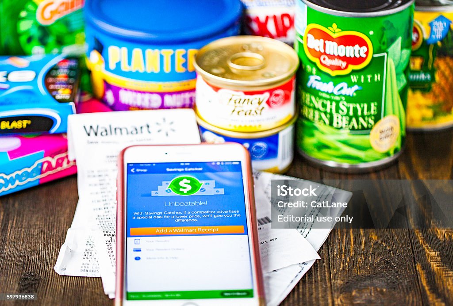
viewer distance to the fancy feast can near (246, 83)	0.530 metres
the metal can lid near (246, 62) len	0.065 metres
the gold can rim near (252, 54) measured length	0.066 metres
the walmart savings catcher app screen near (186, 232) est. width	0.067 metres
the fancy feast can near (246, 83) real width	0.060 metres
